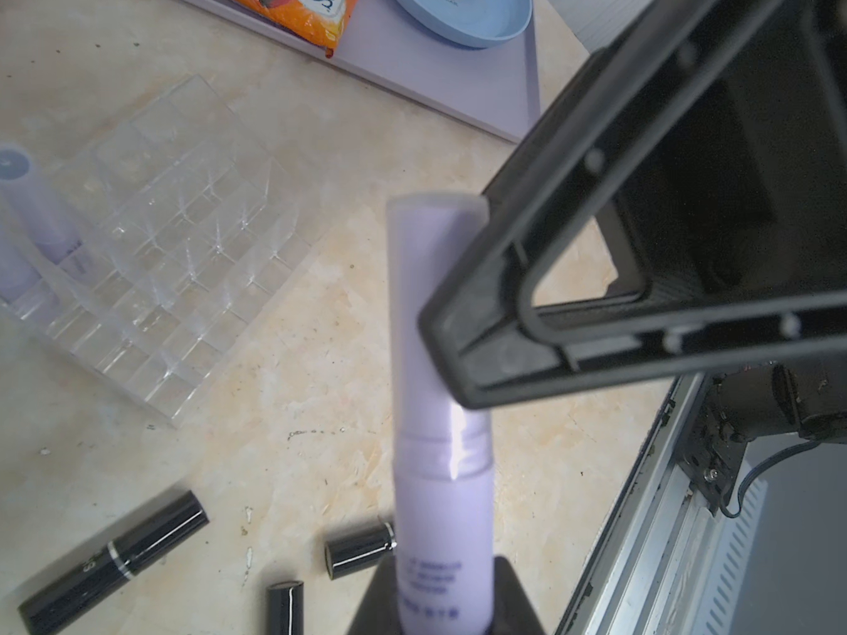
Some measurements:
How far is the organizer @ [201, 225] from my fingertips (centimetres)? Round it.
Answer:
I'd put it at 26 centimetres.
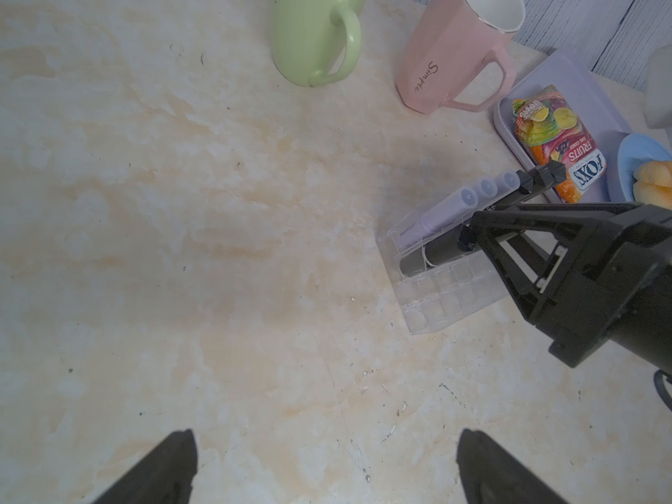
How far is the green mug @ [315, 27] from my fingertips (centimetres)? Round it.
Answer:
I'd put it at 29 centimetres.
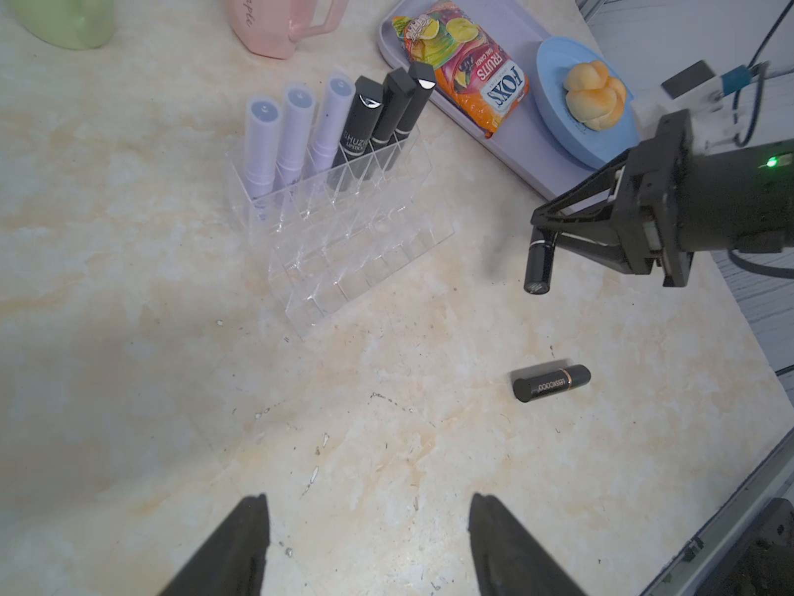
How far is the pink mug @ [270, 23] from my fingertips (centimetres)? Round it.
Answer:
I'd put it at 32 centimetres.
